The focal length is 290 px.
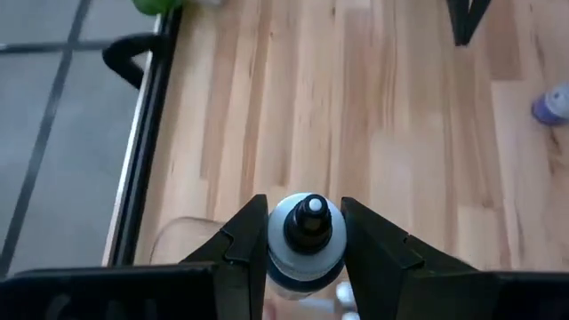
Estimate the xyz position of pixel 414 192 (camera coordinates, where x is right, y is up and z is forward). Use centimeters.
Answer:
(13.7, -3.2, 30.7)

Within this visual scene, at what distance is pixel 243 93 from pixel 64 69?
182.1 centimetres

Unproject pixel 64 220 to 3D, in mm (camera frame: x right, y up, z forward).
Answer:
(-1073, -279, 1374)

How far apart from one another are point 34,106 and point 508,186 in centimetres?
214.5

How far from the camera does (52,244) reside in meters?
1.351

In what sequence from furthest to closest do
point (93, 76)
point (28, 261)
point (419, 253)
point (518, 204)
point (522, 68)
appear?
1. point (93, 76)
2. point (28, 261)
3. point (522, 68)
4. point (518, 204)
5. point (419, 253)

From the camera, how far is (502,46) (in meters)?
0.330

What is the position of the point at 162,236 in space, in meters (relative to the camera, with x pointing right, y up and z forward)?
(-0.151, -0.089, 0.347)

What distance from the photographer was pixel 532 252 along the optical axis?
273 mm

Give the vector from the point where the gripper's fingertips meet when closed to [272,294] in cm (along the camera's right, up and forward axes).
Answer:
(-2.5, -12.2, 19.7)

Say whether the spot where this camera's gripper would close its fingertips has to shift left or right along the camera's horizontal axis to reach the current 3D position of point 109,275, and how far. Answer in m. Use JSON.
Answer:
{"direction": "left", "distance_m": 0.032}

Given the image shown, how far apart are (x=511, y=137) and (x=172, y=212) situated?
0.393 meters

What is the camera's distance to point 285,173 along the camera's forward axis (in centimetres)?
33.9

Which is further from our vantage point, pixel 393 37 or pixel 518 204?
pixel 393 37

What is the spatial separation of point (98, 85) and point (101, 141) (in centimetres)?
34.6

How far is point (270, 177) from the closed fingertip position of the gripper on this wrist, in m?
0.234

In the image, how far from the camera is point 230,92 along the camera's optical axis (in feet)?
1.255

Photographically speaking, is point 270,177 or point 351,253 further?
point 270,177

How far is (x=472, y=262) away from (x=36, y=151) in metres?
1.965

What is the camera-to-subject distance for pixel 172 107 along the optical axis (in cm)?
39.4

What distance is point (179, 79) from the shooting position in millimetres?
404

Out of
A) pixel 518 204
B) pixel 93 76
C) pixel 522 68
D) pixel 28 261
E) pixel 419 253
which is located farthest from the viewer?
pixel 93 76

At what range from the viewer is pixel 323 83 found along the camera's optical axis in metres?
0.361

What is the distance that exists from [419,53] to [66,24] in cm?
219.0

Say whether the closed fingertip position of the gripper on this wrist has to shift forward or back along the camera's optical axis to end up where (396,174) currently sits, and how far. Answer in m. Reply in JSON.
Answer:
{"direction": "forward", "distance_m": 0.206}

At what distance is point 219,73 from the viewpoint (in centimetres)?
39.4

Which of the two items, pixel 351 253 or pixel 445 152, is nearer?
pixel 351 253
